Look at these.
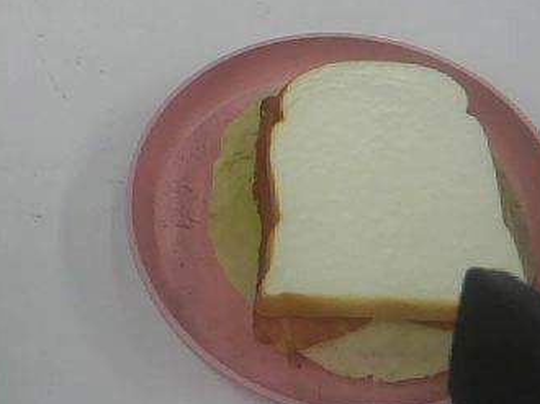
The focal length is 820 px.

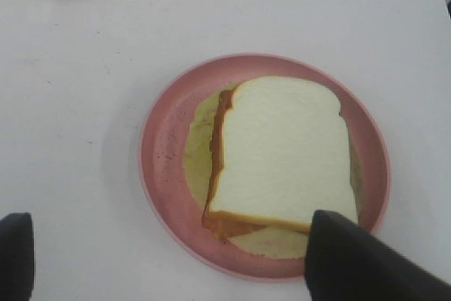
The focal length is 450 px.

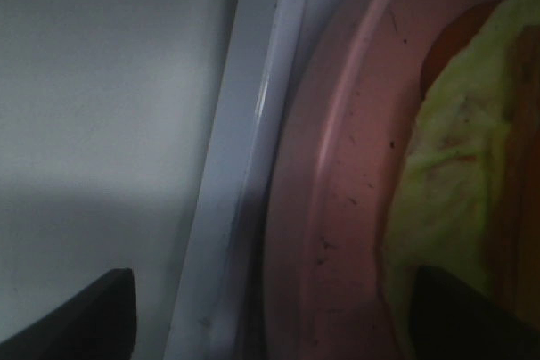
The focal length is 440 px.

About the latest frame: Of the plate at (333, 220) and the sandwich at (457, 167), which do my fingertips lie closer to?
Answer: The answer is the plate.
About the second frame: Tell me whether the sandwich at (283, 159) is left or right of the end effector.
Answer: Right, as far as I can tell.
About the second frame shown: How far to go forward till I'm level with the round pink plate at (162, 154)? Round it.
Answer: 26 centimetres forward.
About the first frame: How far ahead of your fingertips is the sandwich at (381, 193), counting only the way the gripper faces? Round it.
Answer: Approx. 22 centimetres.
